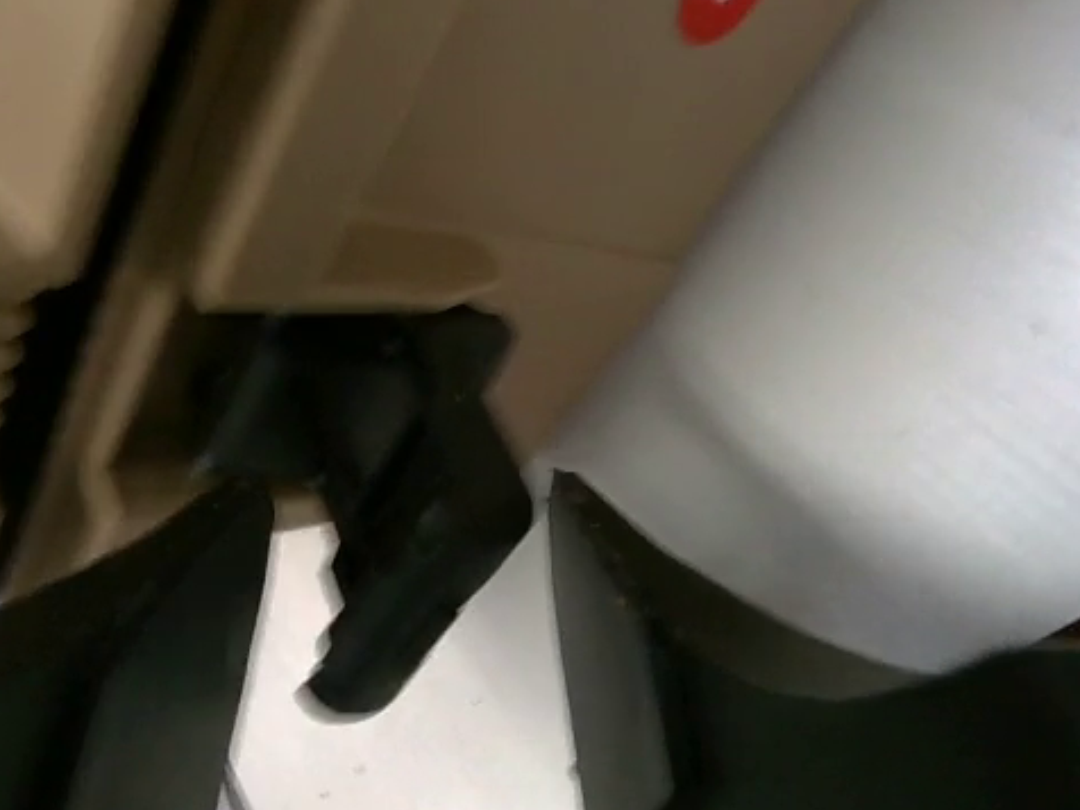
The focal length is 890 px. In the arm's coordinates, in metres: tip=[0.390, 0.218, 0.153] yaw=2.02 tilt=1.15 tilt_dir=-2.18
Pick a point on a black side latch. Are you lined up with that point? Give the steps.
Black side latch: at (414, 513)
Going straight down, the gripper lands at: (425, 488)
Gap right in the picture ≈ -0.001 m
Gap up in the picture ≈ -0.005 m
Picture right, in the arm's axes = (cos(yaw), sin(yaw)) = (cos(2.02), sin(2.02)) = (-0.434, 0.901)
Picture up, in the arm's axes = (-sin(yaw), cos(yaw)) = (-0.901, -0.434)
Move = gap right · picture right + gap up · picture up = -0.001 · (-0.434, 0.901) + (-0.005) · (-0.901, -0.434) = (0.005, 0.001) m
Target = tip + move = (0.390, 0.218) + (0.005, 0.001) = (0.395, 0.219) m
Distance to move = √(0.005² + 0.001²) = 0.005 m
Lined up (within 0.02 m)? 0.005 < 0.02, so yes
